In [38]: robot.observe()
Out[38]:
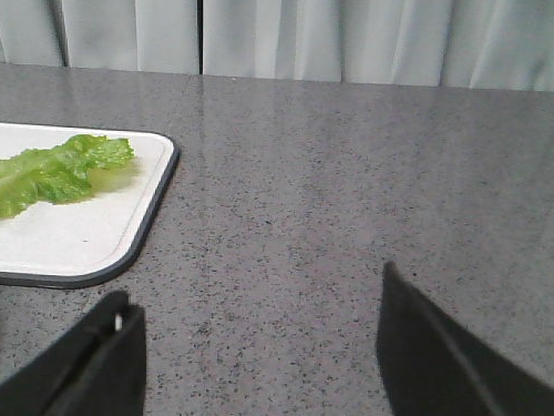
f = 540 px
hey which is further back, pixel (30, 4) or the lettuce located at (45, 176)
pixel (30, 4)
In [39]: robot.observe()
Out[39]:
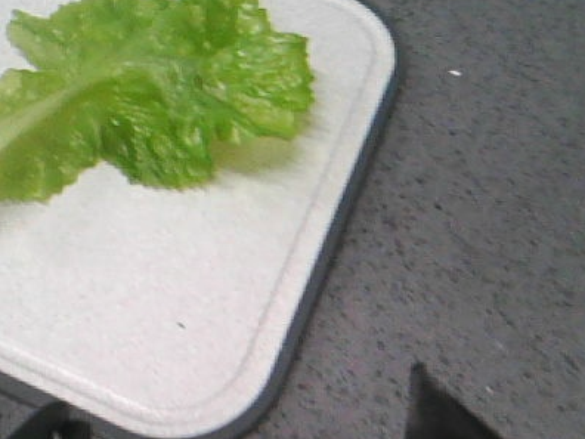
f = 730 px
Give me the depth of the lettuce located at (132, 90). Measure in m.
0.295
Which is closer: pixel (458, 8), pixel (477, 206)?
pixel (477, 206)
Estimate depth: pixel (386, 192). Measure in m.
0.321
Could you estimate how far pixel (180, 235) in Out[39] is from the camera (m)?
0.284
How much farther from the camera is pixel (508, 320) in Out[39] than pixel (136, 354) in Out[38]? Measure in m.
0.188
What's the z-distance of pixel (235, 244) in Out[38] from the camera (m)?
0.446
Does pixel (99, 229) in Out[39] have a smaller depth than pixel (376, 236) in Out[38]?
Yes
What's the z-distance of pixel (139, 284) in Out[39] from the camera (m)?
0.269
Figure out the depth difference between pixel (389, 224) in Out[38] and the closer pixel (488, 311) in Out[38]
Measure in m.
0.083
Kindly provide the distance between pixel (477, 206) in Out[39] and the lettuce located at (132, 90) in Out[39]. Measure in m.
0.156
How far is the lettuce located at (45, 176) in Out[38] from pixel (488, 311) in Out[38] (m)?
0.376
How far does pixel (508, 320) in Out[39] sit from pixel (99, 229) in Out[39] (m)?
0.166
